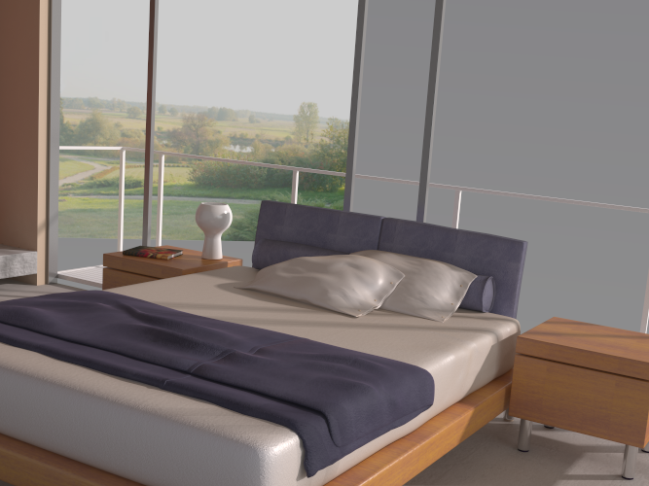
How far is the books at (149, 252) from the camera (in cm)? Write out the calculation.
Edges: (125, 249), (182, 254)
True size ≈ 34.7 cm
Size in pixels = √((182 - 125)² + (254 - 249)²) = 57 px
Focal length ≈ 860 px
Distance from the camera = focal length × true size / size in pixels = 860 × 34.7 / 57 = 523.5 cm
